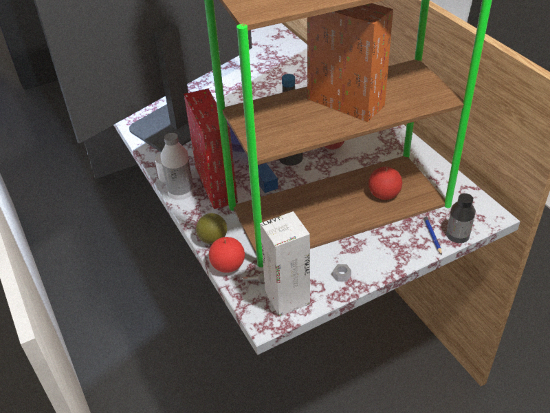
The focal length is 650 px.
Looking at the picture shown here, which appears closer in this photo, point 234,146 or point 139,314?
point 234,146

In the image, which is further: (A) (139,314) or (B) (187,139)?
(A) (139,314)

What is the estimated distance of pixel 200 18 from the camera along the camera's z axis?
5.337 ft

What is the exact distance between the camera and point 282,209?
4.828ft

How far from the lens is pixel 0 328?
211.7 cm

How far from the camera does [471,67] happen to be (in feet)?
4.021

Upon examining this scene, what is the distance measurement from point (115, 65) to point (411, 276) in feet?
2.670

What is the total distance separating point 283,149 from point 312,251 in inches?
11.03

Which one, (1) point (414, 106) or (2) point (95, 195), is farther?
(2) point (95, 195)

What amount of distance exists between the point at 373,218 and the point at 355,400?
27.14 inches

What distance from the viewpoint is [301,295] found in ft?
4.110

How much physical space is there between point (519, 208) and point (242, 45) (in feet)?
2.612

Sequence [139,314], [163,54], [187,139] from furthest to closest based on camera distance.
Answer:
[139,314] → [187,139] → [163,54]

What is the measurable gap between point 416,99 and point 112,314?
130.0 centimetres

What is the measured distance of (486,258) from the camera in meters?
1.647

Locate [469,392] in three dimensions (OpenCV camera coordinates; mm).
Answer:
(562, 534, 1884)

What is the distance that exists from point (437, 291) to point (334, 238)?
0.656 metres

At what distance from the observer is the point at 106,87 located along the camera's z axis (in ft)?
4.958

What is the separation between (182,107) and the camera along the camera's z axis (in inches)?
66.35

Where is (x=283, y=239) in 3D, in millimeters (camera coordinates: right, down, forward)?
(15, 57, 1142)

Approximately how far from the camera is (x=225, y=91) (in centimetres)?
184.9

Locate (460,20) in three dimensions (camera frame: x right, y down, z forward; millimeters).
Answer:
(409, -411, 1442)

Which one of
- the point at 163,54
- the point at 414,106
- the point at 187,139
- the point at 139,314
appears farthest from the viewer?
the point at 139,314
